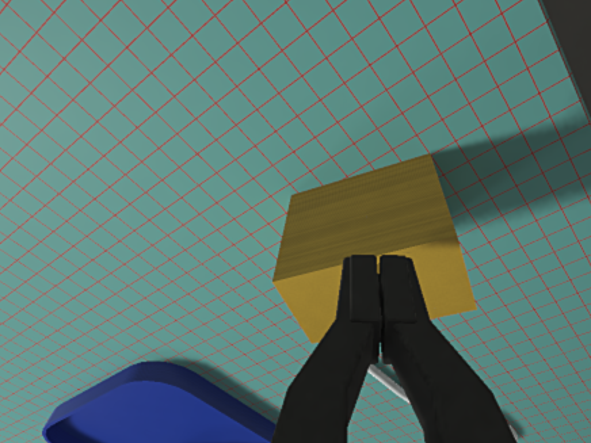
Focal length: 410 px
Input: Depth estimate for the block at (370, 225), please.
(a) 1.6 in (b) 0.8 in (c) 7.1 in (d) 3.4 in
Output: (c) 7.1 in
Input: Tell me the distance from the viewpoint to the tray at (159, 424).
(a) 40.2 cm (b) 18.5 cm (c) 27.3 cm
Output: (a) 40.2 cm
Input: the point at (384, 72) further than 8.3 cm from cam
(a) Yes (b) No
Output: (a) Yes
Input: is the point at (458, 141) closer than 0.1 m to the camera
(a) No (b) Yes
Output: (a) No
